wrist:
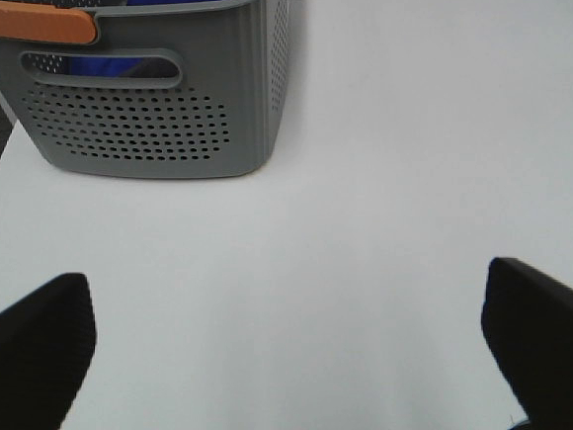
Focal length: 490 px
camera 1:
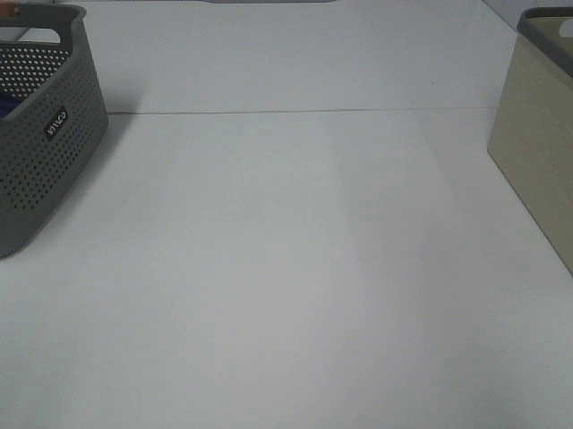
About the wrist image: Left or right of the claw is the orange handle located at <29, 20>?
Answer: Left.
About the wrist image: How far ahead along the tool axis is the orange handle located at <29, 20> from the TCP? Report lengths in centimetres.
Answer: 24.6 cm.
